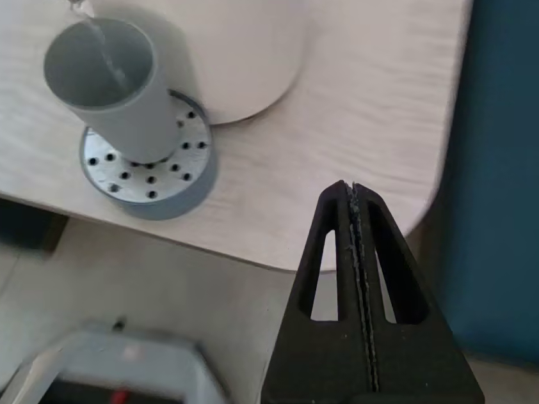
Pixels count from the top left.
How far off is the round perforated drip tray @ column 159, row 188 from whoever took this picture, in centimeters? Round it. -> Somewhere near 37 cm.
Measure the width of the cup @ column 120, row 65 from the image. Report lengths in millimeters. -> Close to 69 mm.
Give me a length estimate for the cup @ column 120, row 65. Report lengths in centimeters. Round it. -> I make the cup @ column 120, row 65 about 11 cm.
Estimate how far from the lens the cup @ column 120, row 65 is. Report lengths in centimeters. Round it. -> It's roughly 31 cm from the lens.
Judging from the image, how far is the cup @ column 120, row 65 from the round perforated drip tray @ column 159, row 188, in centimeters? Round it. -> Close to 11 cm.
